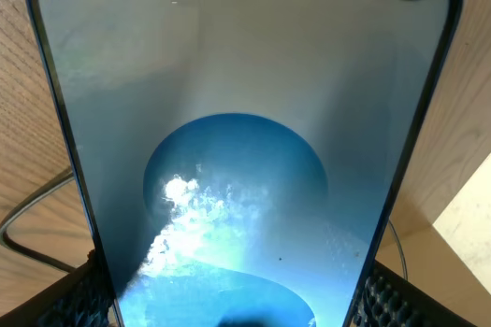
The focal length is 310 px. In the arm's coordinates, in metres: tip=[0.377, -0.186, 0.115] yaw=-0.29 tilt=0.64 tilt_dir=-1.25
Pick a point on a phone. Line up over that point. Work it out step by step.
Phone: pixel (242, 104)
Going straight down, the gripper lands at: (232, 275)
Offset right in the picture ≈ 0.010 m
Offset up in the picture ≈ 0.053 m
Picture right, in the arm's axes = (cos(yaw), sin(yaw)) = (cos(-0.29), sin(-0.29)) = (0.958, -0.286)
Picture up, in the arm's axes = (-sin(yaw), cos(yaw)) = (0.286, 0.958)
Move = offset right × picture right + offset up × picture up = 0.010 × (0.958, -0.286) + 0.053 × (0.286, 0.958) = (0.025, 0.048) m
Target = tip + move = (0.377, -0.186) + (0.025, 0.048) = (0.402, -0.138) m
Distance to move = √(0.025² + 0.048²) = 0.054 m
Lined up before the move (within 0.02 m)? 0.054 ≥ 0.02, so no
